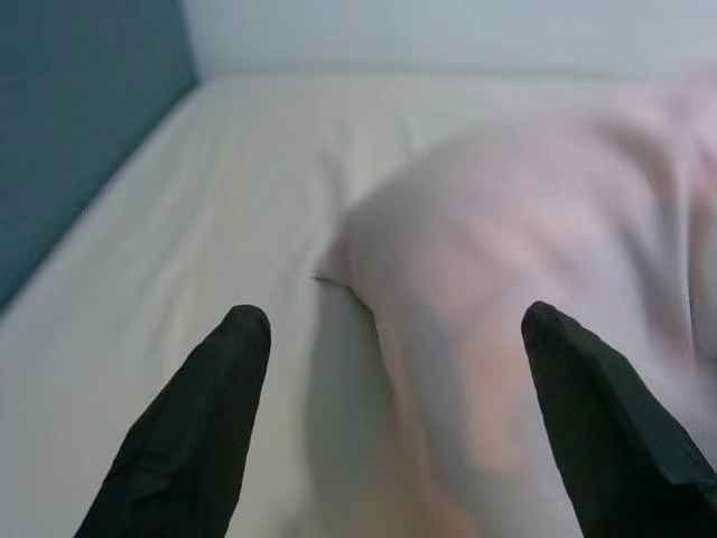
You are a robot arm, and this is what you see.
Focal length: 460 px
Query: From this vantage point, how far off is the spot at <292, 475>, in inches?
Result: 10.6 in
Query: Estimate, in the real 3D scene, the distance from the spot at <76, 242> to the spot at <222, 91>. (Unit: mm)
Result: 461 mm
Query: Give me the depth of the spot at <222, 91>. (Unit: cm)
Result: 82.7 cm
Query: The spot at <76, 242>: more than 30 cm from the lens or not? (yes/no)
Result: Yes
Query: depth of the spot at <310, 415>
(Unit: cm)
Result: 29.9 cm
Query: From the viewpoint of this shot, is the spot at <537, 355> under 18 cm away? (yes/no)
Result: Yes
